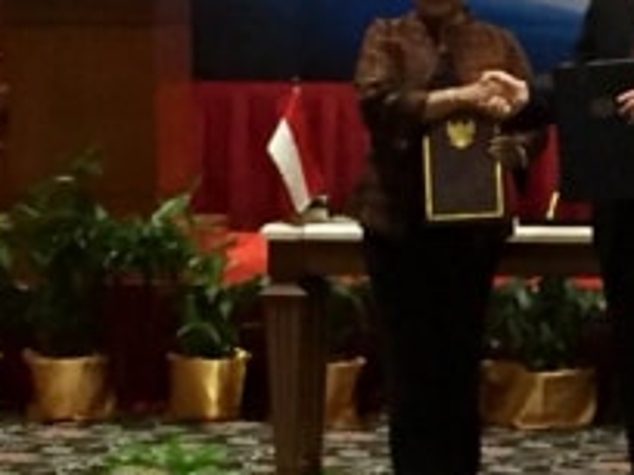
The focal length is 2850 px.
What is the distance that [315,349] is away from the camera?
7.23 m

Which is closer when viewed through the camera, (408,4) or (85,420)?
(85,420)

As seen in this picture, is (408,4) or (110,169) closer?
(110,169)

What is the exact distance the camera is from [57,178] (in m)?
8.56

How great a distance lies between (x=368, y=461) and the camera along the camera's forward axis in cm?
779

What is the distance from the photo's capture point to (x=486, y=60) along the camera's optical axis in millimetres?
6597

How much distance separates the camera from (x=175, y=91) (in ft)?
29.1

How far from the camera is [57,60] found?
8.58 metres

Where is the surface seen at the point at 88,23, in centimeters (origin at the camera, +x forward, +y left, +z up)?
(858, 68, 64)

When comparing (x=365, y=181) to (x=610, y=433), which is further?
(x=610, y=433)

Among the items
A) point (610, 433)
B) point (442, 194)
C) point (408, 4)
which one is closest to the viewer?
point (442, 194)

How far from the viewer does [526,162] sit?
6.55 meters

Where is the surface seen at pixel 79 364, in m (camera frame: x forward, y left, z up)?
(8.56, 0.70, -0.38)

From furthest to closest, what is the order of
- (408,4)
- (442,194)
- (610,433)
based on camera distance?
(408,4) → (610,433) → (442,194)

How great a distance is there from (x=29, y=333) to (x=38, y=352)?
0.09 metres

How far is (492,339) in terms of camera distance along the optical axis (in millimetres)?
8407

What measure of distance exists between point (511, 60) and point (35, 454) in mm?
2075

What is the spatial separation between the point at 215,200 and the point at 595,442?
2821 mm

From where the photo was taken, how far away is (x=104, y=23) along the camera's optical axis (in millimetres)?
8578

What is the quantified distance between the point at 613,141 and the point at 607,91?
113mm

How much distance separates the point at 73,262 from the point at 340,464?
1.23 metres

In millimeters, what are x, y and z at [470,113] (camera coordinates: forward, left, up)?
(6466, -349, 283)

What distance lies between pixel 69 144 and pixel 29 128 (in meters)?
0.13
